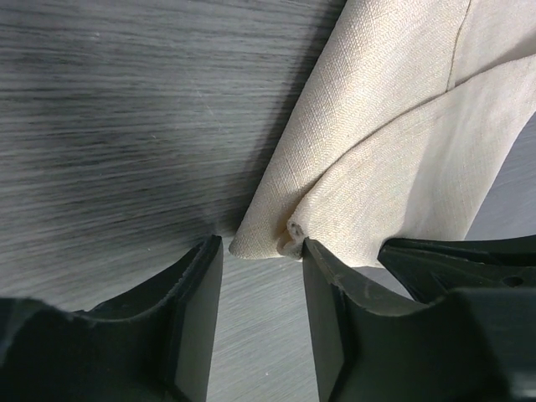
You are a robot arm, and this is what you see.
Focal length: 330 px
With 52 mm more along my pointing direction, would I still be short of the white cloth at pixel (415,104)? Yes or no? yes
How far to the side of the end effector does the white cloth at pixel (415,104) lie, in mm? Just the number. Positive means right. 87
